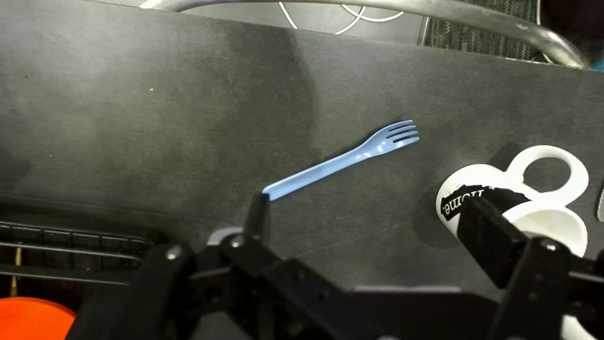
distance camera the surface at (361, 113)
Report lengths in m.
0.356 m.
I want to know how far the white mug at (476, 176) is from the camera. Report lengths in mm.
Around 367 mm.
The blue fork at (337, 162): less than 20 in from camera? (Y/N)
Y
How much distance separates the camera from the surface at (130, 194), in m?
Somewhere near 0.373 m.
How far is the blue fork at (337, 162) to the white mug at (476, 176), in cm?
Just about 14.8 cm.
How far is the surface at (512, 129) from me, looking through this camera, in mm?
It's about 370 mm away.
